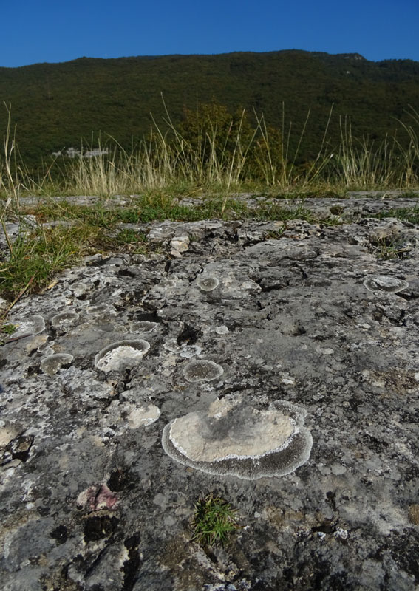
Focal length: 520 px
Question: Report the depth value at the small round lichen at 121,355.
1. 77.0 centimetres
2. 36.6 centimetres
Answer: 1

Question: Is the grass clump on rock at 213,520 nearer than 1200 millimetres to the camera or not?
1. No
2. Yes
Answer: 2

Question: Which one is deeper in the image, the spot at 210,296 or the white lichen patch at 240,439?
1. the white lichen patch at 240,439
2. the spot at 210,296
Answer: 2

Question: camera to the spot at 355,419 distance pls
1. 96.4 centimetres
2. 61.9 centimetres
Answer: 2

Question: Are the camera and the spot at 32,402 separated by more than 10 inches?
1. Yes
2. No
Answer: 1

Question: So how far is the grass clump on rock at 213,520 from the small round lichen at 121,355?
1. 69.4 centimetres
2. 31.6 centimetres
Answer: 2

